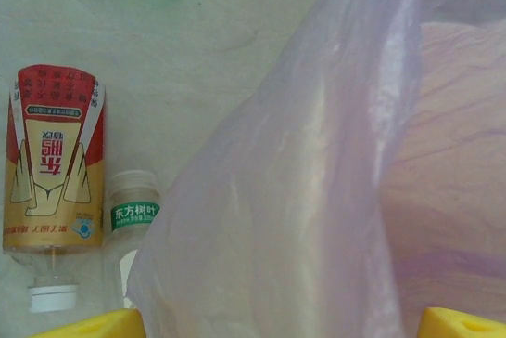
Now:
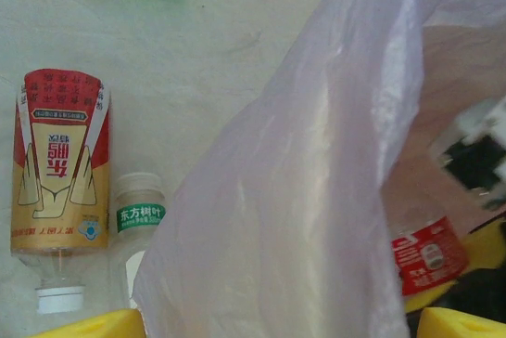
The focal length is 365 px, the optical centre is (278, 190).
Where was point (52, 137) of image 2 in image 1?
[45, 134]
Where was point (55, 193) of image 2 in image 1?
[48, 191]
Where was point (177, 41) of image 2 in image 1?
[173, 38]
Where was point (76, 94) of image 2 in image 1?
[70, 90]
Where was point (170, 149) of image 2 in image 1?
[166, 147]
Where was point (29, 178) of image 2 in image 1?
[22, 175]
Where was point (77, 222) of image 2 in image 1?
[71, 220]
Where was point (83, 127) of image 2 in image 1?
[78, 124]
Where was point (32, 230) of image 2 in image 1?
[25, 228]
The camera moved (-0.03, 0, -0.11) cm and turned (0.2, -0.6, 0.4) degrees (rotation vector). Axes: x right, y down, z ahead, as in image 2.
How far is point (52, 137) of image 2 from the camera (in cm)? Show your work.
Match in image 1: (45, 134)
Lens distortion: small
With the camera's turn undone = (45, 134) rotated by (-0.2, 0.6, -0.4) degrees = (50, 137)
Parallax in x = 50 - 52 = -2 px, too small to triangulate
Depth by eye ~ 26.4 cm
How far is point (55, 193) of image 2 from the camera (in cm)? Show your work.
Match in image 1: (48, 191)
Lens distortion: small
With the camera's turn undone = (48, 191) rotated by (-0.2, 0.6, -0.4) degrees = (53, 194)
Parallax in x = 53 - 55 = -2 px, too small to triangulate
Depth by eye ~ 25.6 cm
